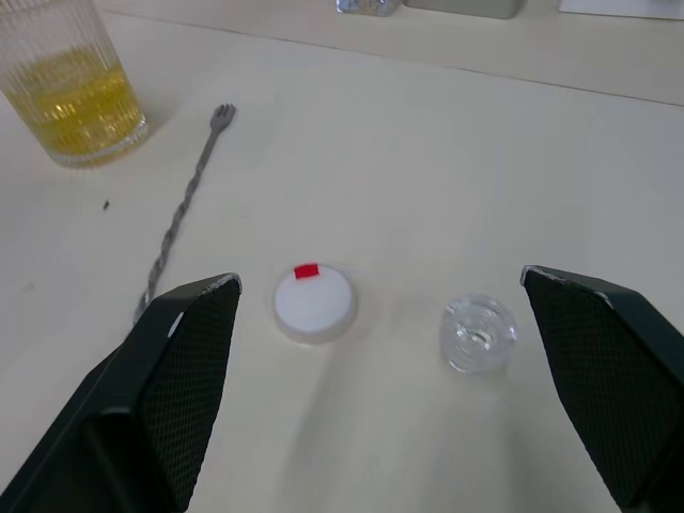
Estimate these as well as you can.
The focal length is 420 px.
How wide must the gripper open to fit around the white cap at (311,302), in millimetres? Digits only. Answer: 39
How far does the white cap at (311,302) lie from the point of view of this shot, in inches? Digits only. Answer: 7.6
